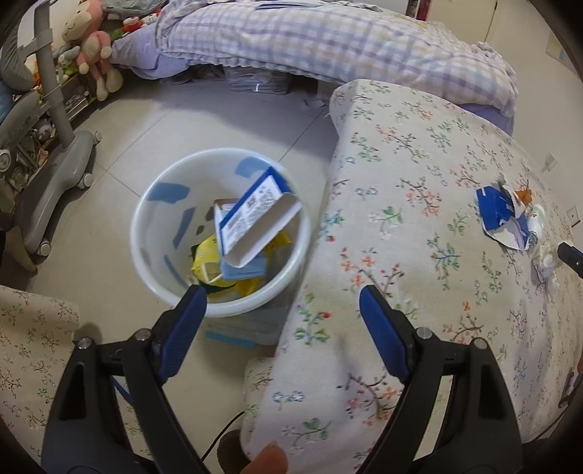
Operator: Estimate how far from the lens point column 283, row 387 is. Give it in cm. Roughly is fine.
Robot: 14cm
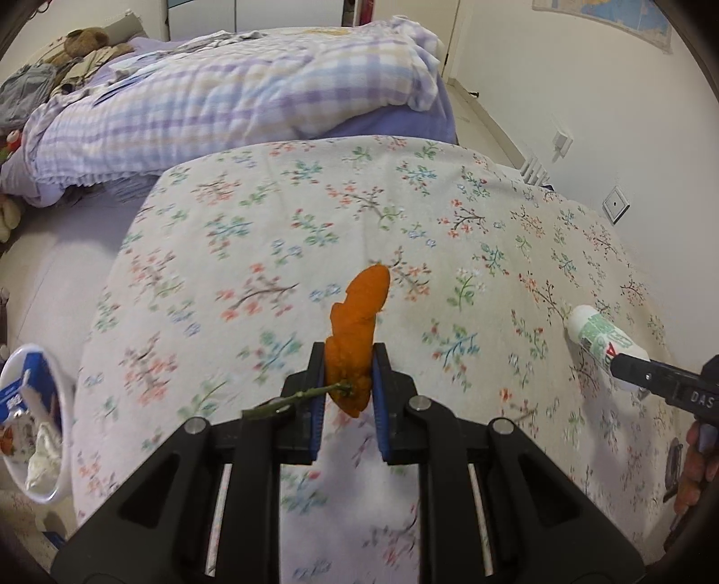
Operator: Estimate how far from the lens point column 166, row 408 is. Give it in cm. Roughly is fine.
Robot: 14cm
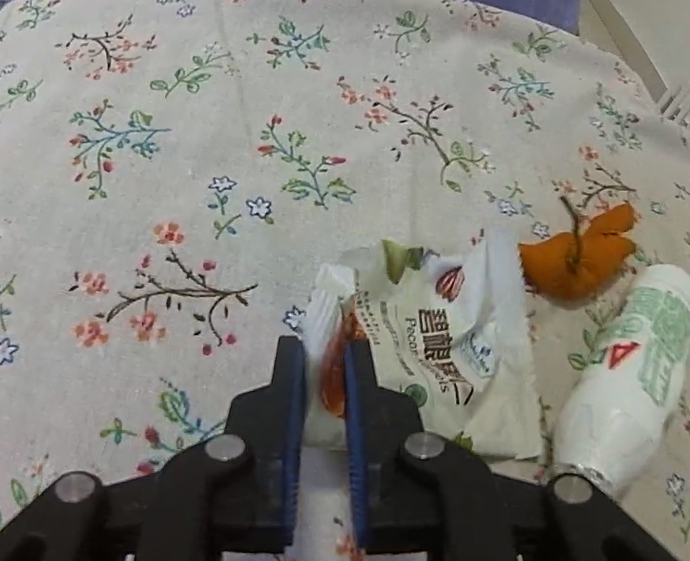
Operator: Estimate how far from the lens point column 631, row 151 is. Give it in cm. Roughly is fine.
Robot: 25cm
